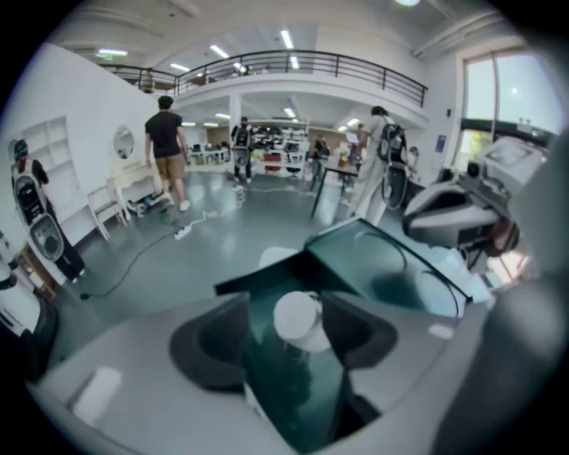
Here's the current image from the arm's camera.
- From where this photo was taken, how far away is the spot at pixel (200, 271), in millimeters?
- It's roughly 1022 millimeters from the lens.
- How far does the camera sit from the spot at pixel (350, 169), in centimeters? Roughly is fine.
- That's 161 centimeters.
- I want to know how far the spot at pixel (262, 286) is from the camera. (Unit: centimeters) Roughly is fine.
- 17 centimeters or so.
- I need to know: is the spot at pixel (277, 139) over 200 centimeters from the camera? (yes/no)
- yes
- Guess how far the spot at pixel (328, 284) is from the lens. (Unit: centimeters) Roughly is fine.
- The spot at pixel (328, 284) sits about 15 centimeters away.
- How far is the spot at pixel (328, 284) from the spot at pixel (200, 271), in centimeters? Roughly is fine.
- Just about 122 centimeters.
